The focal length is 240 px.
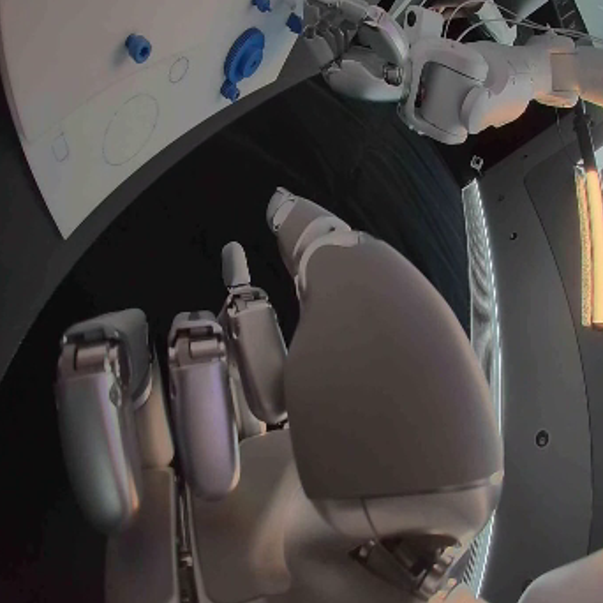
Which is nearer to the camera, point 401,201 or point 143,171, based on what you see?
point 143,171

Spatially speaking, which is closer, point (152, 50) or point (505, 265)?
point (152, 50)

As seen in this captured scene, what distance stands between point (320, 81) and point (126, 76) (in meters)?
1.237

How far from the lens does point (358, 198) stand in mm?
963

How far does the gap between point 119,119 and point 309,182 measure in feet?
2.312

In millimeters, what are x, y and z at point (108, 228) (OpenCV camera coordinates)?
(-247, -72, 239)

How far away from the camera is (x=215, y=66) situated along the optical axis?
203 millimetres

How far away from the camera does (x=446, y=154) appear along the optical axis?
2.295m

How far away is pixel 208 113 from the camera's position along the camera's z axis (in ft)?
0.881

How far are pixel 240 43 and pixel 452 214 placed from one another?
2.241 meters

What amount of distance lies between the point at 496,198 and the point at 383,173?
173.3cm

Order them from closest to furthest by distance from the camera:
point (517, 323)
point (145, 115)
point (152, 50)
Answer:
1. point (152, 50)
2. point (145, 115)
3. point (517, 323)

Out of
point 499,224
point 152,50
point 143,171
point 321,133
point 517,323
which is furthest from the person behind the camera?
point 499,224

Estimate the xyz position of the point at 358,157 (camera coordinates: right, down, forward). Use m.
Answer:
(0.282, -0.566, 1.065)

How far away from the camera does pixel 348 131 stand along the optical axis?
1.079 meters

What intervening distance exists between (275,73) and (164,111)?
0.817 feet

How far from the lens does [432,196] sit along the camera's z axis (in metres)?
1.617

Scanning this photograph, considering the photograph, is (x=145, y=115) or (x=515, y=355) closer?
(x=145, y=115)

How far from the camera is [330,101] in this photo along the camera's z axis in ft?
3.483

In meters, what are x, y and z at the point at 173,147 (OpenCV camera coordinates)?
(-0.181, -0.172, 0.278)

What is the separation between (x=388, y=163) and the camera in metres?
1.264

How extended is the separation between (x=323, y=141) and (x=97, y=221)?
90.4cm

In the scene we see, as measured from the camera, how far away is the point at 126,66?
10.8cm
